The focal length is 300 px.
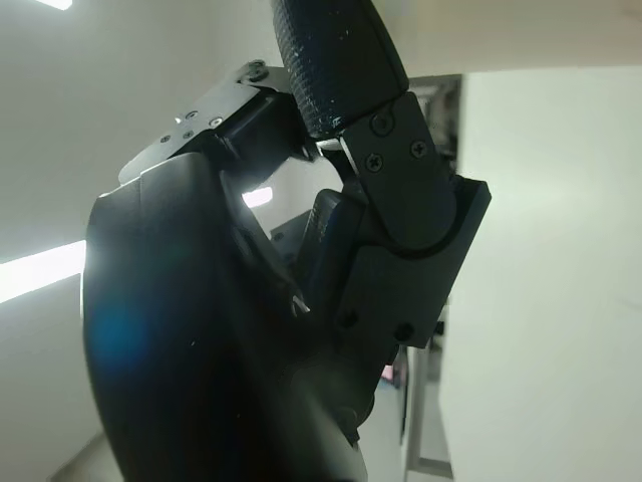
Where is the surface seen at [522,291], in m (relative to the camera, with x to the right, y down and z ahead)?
(0.221, 0.062, 0.315)

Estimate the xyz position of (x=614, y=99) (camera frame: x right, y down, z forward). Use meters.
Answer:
(0.188, -0.083, 0.180)

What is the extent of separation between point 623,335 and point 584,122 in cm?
14.8

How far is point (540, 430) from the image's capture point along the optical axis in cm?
26.5

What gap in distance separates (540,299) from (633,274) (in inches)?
4.60

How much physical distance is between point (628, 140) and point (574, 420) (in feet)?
0.665

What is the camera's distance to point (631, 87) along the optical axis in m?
0.165

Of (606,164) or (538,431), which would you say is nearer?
(606,164)

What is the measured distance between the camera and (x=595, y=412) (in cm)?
19.7

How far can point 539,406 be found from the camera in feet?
0.886

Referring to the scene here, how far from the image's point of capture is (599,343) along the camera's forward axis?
0.196 meters

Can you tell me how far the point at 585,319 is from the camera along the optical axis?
212 mm

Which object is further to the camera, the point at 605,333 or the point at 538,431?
the point at 538,431

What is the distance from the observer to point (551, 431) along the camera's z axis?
0.247m

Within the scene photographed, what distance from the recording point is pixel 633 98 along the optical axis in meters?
0.163

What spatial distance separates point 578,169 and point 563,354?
0.484 feet

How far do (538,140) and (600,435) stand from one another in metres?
0.244

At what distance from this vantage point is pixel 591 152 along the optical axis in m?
0.205

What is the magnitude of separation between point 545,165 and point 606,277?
123mm

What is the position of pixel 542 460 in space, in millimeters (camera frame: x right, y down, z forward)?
(204, 203, 258)
